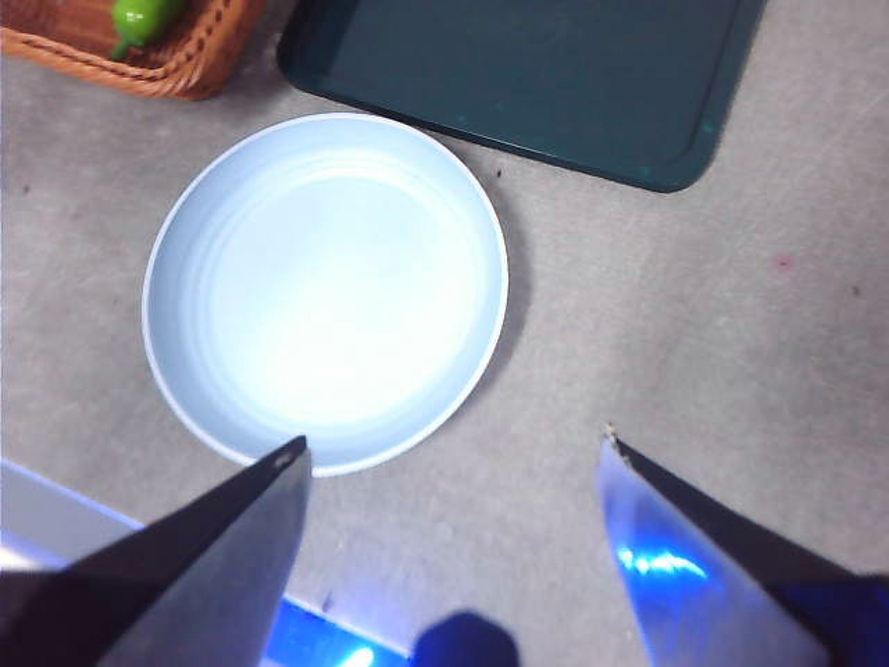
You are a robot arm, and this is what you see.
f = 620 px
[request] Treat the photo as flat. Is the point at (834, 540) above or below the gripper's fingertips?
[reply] below
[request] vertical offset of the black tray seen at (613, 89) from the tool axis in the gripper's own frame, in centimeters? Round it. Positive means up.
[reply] 7
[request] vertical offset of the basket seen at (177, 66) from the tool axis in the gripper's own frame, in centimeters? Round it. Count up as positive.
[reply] 8
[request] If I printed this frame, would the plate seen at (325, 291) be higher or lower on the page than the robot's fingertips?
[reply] higher
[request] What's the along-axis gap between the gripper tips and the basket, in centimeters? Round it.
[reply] 24
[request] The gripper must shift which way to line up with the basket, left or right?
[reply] left
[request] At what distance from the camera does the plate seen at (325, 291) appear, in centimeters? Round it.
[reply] 36
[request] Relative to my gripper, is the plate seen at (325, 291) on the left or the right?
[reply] left
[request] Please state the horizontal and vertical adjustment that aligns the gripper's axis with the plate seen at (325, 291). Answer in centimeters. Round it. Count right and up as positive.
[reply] -7, -4
